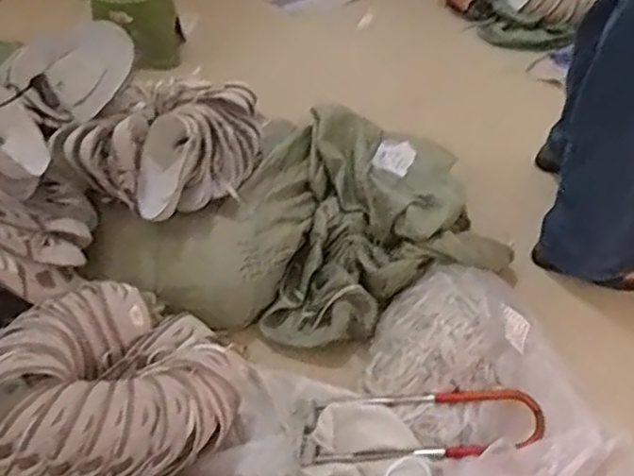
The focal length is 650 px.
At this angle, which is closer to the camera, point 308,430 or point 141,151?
point 308,430

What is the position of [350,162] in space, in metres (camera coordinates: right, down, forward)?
(0.074, -0.165, 1.420)

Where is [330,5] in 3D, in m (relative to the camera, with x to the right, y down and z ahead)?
(0.051, -0.861, 2.390)

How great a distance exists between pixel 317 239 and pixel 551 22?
1264 mm

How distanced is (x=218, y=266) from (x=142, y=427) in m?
0.361

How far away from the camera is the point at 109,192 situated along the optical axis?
1218mm

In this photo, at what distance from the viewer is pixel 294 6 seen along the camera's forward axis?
8.043ft

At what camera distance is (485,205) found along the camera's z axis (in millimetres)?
1592

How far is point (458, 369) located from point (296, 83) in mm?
1536

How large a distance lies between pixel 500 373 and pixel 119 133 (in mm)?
765

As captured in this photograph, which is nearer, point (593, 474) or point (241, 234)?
point (593, 474)

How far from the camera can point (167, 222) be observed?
1.209 meters

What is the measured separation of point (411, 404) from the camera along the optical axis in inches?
41.53

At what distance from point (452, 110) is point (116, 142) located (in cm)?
140.9

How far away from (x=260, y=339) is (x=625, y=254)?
0.719 m

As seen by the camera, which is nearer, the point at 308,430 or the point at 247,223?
the point at 308,430

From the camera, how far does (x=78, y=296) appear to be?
1091mm

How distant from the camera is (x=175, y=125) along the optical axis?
4.161 ft

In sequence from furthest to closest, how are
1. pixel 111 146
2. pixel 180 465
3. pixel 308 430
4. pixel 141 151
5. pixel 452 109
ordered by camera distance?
pixel 452 109, pixel 141 151, pixel 111 146, pixel 308 430, pixel 180 465

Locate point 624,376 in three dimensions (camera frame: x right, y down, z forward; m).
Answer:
(0.551, 0.248, 1.160)

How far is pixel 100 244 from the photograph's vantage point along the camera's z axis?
1241mm

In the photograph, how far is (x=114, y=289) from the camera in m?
1.091

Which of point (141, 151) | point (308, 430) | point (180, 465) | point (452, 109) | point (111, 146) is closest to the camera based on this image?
point (180, 465)
